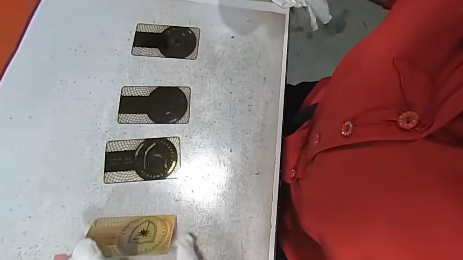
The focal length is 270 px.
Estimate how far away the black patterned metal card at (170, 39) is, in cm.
35.7
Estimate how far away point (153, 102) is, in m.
0.33
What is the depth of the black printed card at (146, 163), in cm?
30.8
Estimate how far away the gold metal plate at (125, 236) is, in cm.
26.9
